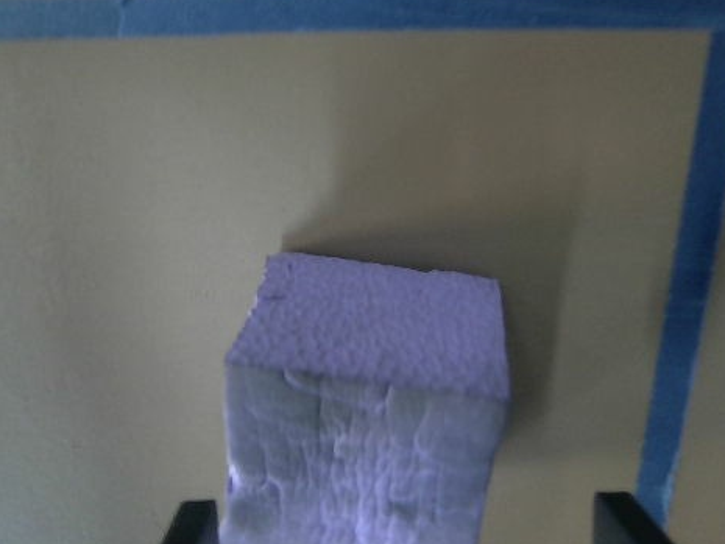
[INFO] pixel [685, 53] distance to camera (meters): 0.161
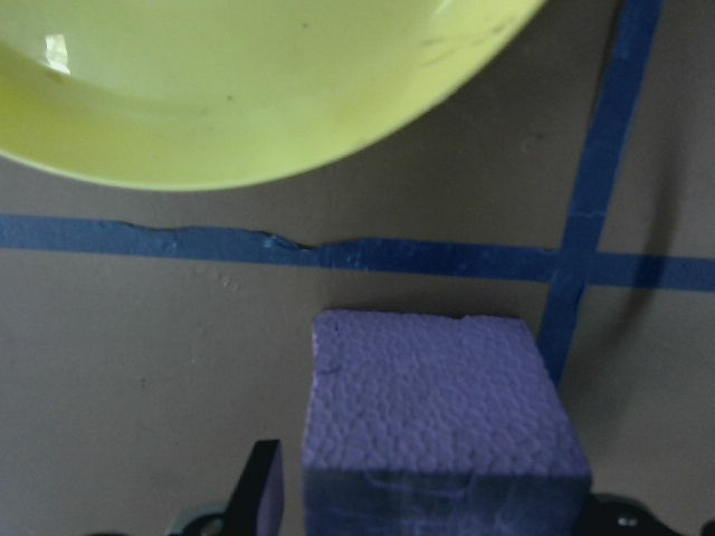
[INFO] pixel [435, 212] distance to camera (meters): 0.137
